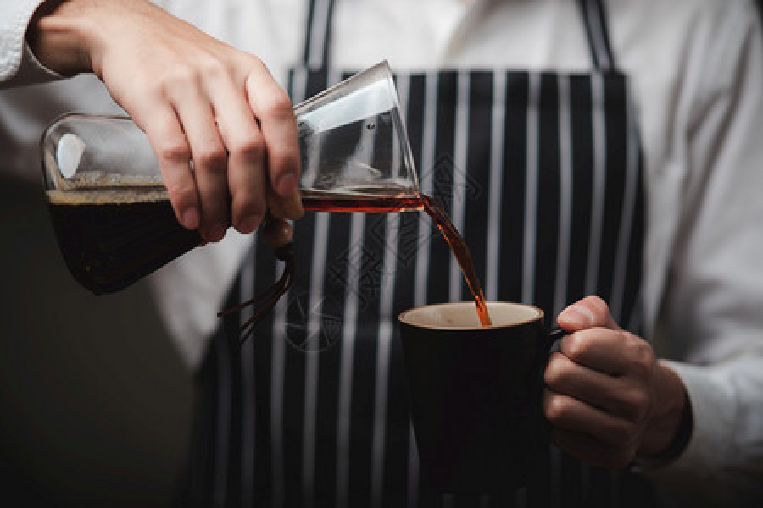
Q1. How broad is the black ceramic mug in inches? A rough figure will do. Leave out the unit.
A1. 3

Q2. Of the glass coffee carafe and the black ceramic mug, name the bigger one.
A2. glass coffee carafe

Q3. what is distance of the black ceramic mug to the camera
Report lengths in inches. A rough figure will do. Leave out the unit.
A3. 24

Q4. How much distance lies between the glass coffee carafe at (141, 209) and the black ceramic mug at (477, 393), point to point in inches? A rough figure will do. Leave out the unit.
A4. 8

Q5. Estimate how far from the lens the glass coffee carafe is. Report lengths in inches. A rough figure will do. Leave out the unit.
A5. 24

